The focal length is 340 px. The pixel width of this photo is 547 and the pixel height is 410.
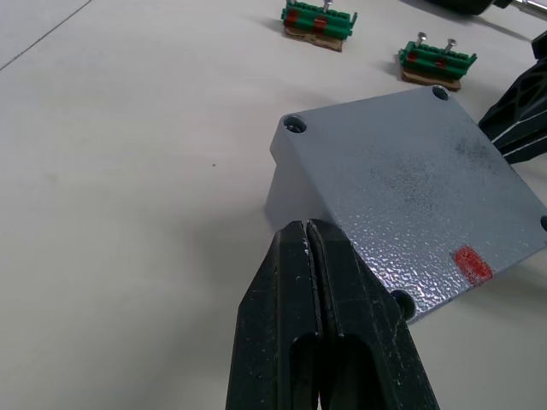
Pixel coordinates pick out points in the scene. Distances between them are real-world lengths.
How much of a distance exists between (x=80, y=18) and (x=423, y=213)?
0.219 meters

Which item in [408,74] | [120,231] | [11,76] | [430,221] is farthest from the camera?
[408,74]

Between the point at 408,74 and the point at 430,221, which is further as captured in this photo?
the point at 408,74

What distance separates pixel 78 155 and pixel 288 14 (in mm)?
156

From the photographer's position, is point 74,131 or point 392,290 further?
point 74,131

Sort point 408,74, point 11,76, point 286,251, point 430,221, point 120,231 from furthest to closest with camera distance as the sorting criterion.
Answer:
point 408,74, point 11,76, point 120,231, point 430,221, point 286,251

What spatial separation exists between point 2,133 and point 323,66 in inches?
7.05

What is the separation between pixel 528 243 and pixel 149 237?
134mm

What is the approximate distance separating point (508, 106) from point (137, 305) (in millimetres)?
166

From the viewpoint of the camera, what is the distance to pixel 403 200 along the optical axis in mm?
102

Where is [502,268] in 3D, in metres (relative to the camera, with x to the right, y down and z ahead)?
(0.068, 0.019, 0.098)

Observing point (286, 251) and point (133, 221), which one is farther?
point (133, 221)

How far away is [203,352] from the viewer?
117mm

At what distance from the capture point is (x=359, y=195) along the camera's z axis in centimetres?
9.9

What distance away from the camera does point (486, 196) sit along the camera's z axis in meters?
0.111

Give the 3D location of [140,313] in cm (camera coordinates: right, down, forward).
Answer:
(-4.8, 3.9, 11.9)

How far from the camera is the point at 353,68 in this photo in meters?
0.225

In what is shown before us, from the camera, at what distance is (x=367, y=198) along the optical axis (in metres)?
0.099

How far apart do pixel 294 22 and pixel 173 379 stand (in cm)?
21.4

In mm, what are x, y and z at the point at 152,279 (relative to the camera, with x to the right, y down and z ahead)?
(-46, 29, 126)

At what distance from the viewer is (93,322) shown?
4.53 inches

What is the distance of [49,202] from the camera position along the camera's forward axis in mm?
135

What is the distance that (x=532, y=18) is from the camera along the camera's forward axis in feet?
1.054
